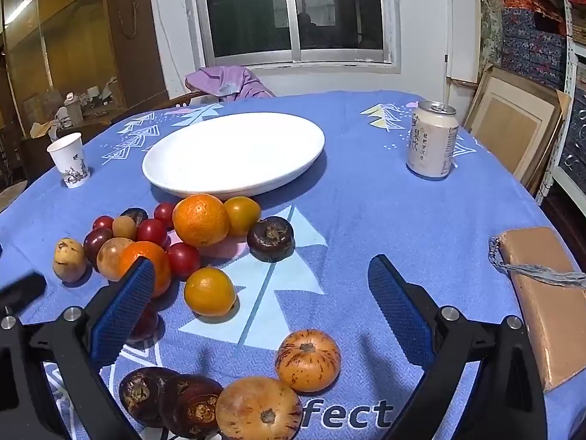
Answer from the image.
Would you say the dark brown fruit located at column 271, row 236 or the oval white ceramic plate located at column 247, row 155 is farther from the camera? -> oval white ceramic plate
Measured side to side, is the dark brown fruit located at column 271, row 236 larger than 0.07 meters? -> nope
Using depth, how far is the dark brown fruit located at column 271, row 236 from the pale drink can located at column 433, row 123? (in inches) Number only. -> 9
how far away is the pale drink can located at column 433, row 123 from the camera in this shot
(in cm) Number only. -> 26
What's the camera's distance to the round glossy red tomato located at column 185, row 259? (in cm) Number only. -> 21
